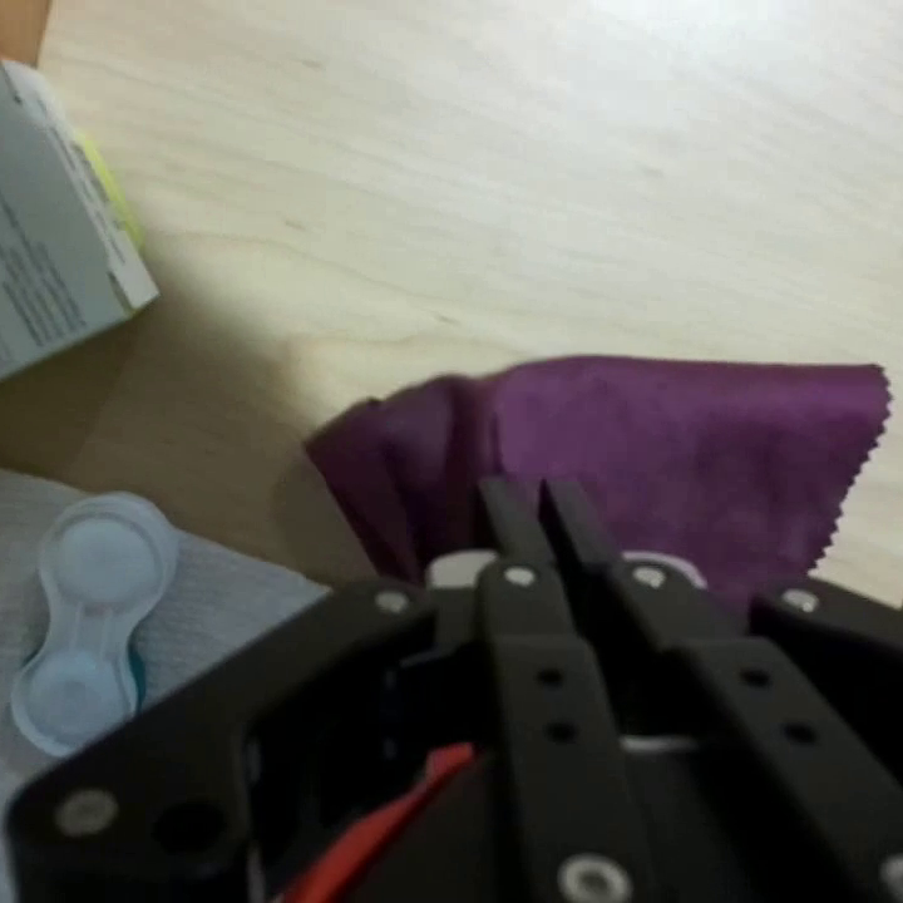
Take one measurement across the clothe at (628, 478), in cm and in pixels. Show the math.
Physical size ~ 12.3 cm
Edge pixels: (315, 467), (851, 487)
Apparent size = sqrt((851 - 315)**2 + (487 - 467)**2) = 536 px
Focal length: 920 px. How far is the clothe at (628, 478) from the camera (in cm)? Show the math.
Distance = focal length * physical size / apparent size = 920 * 12.3 / 536 = 21.1 cm
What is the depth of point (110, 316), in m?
0.179
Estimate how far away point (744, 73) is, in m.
0.203
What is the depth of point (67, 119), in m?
0.193
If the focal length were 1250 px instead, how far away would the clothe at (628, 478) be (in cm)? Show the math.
Distance = focal length * physical size / apparent size = 1250 * 12.3 / 536 = 28.7 cm
